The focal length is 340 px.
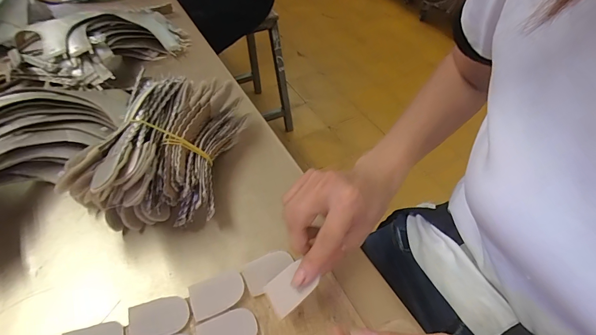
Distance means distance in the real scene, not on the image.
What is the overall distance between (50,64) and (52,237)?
0.229m

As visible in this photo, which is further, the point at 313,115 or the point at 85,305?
the point at 313,115

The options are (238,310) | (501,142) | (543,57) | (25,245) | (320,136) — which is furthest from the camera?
(320,136)

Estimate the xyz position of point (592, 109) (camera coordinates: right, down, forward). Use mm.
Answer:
(155, -31, 180)

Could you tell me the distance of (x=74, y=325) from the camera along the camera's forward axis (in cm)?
28.3

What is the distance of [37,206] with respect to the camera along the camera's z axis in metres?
0.357

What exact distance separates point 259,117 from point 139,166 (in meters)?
0.191

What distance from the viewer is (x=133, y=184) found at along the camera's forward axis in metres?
0.285

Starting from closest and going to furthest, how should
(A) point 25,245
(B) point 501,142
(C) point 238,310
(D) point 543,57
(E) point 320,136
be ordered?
(D) point 543,57 < (B) point 501,142 < (C) point 238,310 < (A) point 25,245 < (E) point 320,136

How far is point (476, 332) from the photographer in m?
0.325

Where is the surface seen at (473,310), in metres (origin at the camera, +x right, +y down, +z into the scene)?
(0.168, 0.138, 0.329)

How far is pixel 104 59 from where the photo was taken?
0.457 metres

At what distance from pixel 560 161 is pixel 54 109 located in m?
0.471

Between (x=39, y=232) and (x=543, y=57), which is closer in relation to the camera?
(x=543, y=57)

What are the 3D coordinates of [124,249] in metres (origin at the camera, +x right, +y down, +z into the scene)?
(-0.170, 0.080, 0.334)

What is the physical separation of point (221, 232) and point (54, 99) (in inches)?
9.78

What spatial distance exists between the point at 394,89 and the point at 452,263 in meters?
1.750

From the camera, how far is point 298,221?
0.270 m

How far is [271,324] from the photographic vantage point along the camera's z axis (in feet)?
0.945

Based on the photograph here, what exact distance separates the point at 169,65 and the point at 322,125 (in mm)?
1041

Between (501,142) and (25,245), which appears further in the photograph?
(25,245)

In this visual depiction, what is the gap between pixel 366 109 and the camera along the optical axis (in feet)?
5.927

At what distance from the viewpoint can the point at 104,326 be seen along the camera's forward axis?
0.282 meters
